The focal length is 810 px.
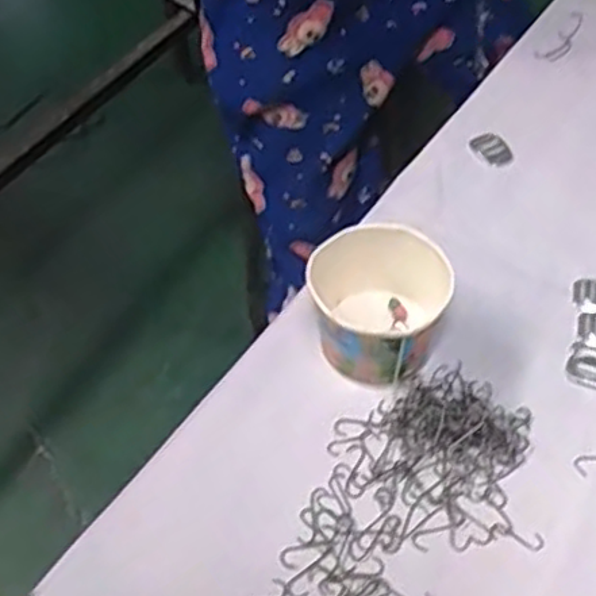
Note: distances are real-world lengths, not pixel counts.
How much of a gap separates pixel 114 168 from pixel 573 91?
1244 mm

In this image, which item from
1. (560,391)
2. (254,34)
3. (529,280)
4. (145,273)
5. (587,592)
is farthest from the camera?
(145,273)

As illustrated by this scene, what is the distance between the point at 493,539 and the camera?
1.603 ft

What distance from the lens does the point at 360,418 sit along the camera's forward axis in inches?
21.37

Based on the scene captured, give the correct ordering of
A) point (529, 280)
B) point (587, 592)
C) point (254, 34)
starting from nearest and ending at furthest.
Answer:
point (587, 592) < point (529, 280) < point (254, 34)

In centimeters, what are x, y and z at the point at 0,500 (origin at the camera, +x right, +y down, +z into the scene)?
(-48.7, 33.6, 140.5)

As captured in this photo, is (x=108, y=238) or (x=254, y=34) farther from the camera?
(x=108, y=238)

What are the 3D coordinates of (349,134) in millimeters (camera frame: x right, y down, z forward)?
(66, -202, 1003)

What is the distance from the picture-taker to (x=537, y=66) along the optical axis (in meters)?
0.776

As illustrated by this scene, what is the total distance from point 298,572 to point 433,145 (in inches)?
15.54

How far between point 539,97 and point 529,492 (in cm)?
40.3

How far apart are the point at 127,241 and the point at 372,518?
1.296 metres

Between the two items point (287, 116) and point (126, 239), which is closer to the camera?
point (287, 116)

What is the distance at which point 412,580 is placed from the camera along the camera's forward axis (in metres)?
0.476

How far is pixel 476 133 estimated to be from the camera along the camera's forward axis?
714 millimetres

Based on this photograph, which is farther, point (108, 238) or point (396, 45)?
point (108, 238)

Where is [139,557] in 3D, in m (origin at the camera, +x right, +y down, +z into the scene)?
(-0.092, 0.153, 0.492)

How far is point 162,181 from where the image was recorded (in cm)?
180.0

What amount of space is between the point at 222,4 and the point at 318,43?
0.387ft

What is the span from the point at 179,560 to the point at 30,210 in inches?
52.65

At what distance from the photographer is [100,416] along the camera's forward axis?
1.554 metres

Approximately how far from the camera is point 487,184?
67.7 centimetres

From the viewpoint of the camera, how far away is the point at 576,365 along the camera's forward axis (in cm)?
55.8
